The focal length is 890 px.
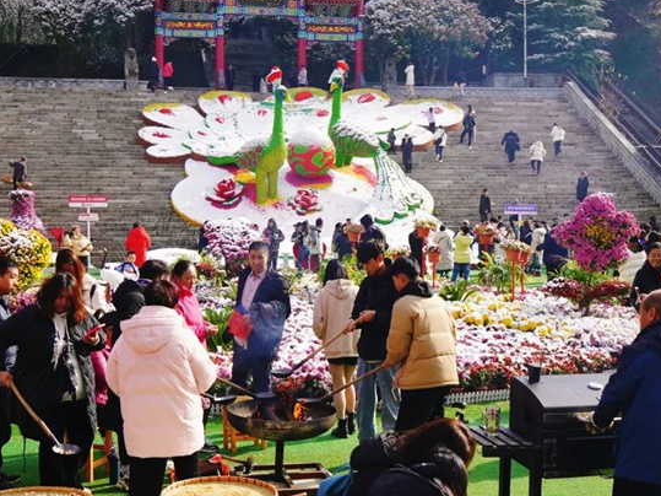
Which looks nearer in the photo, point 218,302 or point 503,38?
point 218,302

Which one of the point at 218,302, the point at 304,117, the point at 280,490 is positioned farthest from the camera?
the point at 304,117

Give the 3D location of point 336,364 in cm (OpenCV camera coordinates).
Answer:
(5, 99, 760)

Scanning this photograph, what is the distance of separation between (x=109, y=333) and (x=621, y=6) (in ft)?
127

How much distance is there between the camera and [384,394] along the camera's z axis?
672cm

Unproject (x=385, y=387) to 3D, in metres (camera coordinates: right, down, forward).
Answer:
(0.42, 1.05, 6.70)

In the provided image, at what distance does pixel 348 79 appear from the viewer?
125 feet

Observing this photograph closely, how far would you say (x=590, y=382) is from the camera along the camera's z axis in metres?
5.11

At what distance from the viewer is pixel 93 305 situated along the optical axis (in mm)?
7276

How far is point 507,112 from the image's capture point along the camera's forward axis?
30263mm

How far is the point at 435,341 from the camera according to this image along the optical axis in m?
5.69

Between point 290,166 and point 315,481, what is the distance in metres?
17.9

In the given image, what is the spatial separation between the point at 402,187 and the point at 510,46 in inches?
643

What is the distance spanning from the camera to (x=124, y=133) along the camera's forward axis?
26.7 m

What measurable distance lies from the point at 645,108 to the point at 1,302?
36.8 metres

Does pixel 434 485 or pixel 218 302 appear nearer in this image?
pixel 434 485

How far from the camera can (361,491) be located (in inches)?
129

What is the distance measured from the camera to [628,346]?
14.3 feet

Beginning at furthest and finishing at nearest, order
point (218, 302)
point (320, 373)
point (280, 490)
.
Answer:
point (218, 302), point (320, 373), point (280, 490)

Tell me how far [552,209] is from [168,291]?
20.9m

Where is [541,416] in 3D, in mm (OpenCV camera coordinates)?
(1116, 892, 4683)

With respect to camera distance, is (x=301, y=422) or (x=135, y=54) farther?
(x=135, y=54)

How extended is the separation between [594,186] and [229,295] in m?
16.2
